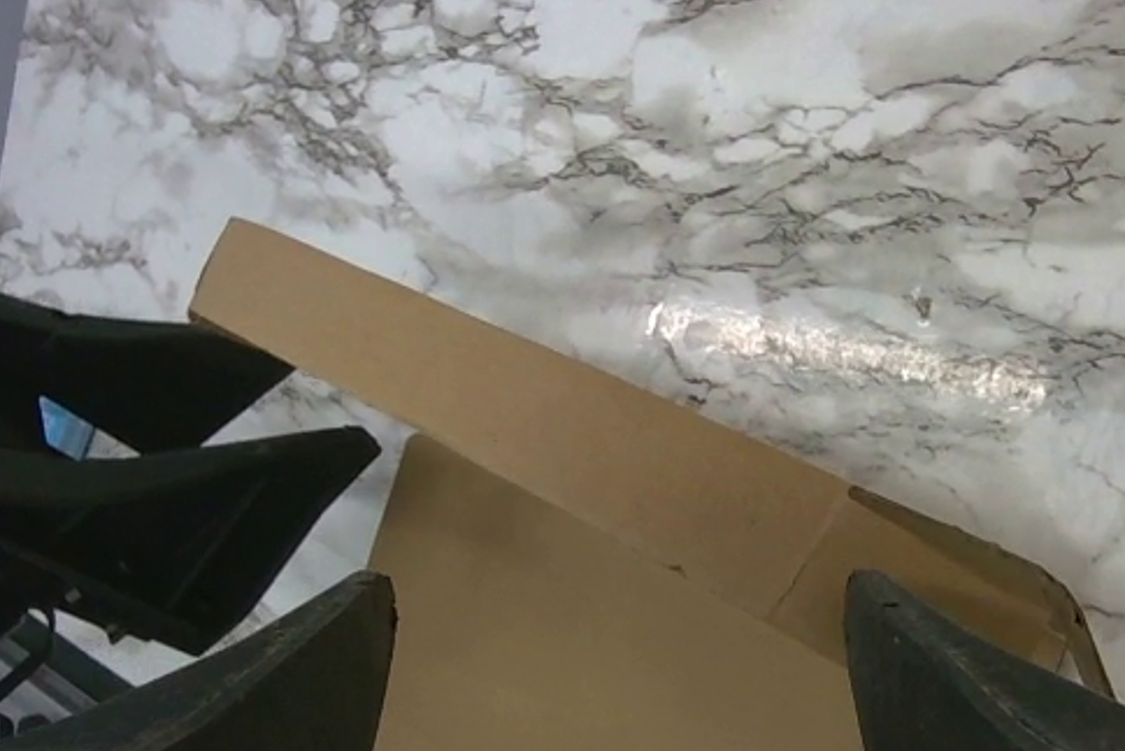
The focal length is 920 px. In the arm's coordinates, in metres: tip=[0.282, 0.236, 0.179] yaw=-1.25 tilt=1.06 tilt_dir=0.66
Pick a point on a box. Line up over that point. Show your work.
Box: at (617, 719)
Going straight down, the gripper lands at: (687, 585)
Gap right in the picture: about -0.104 m
Gap up in the picture: about -0.054 m
Picture right, in the arm's axes = (cos(yaw), sin(yaw)) = (cos(-1.25), sin(-1.25)) = (0.315, -0.949)
Picture up, in the arm's axes = (-sin(yaw), cos(yaw)) = (0.949, 0.315)
Move = gap right * picture right + gap up * picture up = -0.104 * (0.315, -0.949) + (-0.054) * (0.949, 0.315) = (-0.084, 0.082) m
Goal = tip + move = (0.282, 0.236) + (-0.084, 0.082) = (0.198, 0.318) m
Length of the move = sqrt((-0.084)^2 + 0.082^2) = 0.117 m
Already lined up (within 0.02 m)? 0.117 >= 0.02, so no
